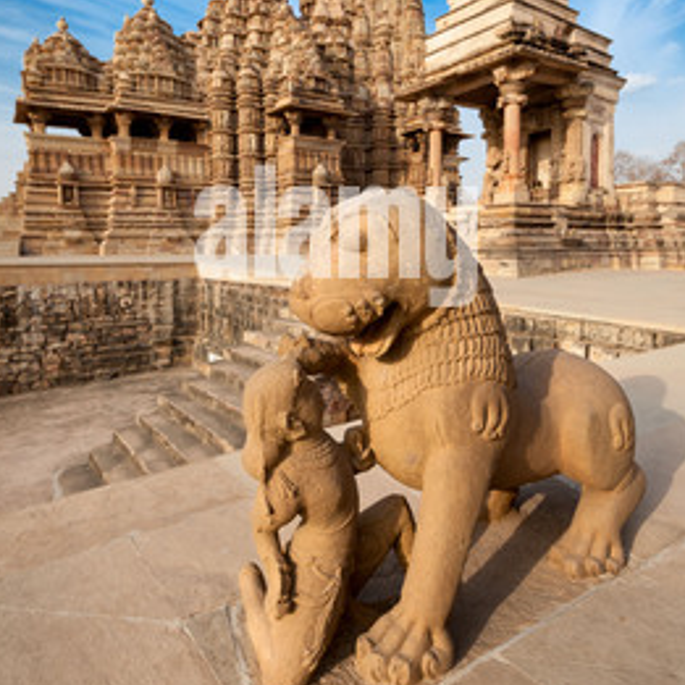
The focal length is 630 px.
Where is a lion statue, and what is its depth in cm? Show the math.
Location: (452, 408)
Opposite edges: (368, 192), (573, 576)
Size in pixels = √((573 − 368)² + (576 − 192)²) = 435 px
Actual size ≈ 153.9 cm
Distance from the camera = focal length × actual size / size in pixels = 630 × 153.9 / 435 = 222.9 cm
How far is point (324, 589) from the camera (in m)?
2.112
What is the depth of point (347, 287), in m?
2.114
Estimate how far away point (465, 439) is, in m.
2.195
